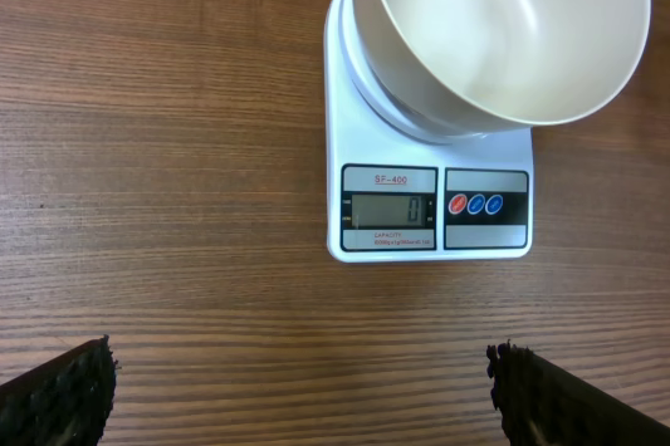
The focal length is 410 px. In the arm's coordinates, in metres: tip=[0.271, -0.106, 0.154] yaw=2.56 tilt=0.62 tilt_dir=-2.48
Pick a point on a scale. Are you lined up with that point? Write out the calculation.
Scale: at (430, 181)
Where the gripper would land if lowered straight down: (250, 305)
Error right in the picture ≈ 0.114 m
Error up in the picture ≈ 0.081 m
Picture right, in the arm's axes = (cos(yaw), sin(yaw)) = (cos(2.56), sin(2.56)) = (-0.836, 0.549)
Picture up, in the arm's axes = (-sin(yaw), cos(yaw)) = (-0.549, -0.836)
Move = error right * picture right + error up * picture up = 0.114 * (-0.836, 0.549) + 0.081 * (-0.549, -0.836) = (-0.140, -0.005) m
Goal = tip + move = (0.271, -0.106) + (-0.140, -0.005) = (0.131, -0.111) m
Distance to move = sqrt((-0.140)^2 + (-0.005)^2) = 0.140 m
Lined up (within 0.02 m)? 0.140 >= 0.02, so no
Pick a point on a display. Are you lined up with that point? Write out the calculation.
Display: at (377, 209)
Where the gripper would land if lowered straight down: (250, 305)
Error right in the picture ≈ 0.078 m
Error up in the picture ≈ 0.062 m
Picture right, in the arm's axes = (cos(yaw), sin(yaw)) = (cos(2.56), sin(2.56)) = (-0.836, 0.549)
Picture up, in the arm's axes = (-sin(yaw), cos(yaw)) = (-0.549, -0.836)
Move = error right * picture right + error up * picture up = 0.078 * (-0.836, 0.549) + 0.062 * (-0.549, -0.836) = (-0.099, -0.009) m
Goal = tip + move = (0.271, -0.106) + (-0.099, -0.009) = (0.172, -0.115) m
Distance to move = sqrt((-0.099)^2 + (-0.009)^2) = 0.099 m
Lined up (within 0.02 m)? 0.099 >= 0.02, so no
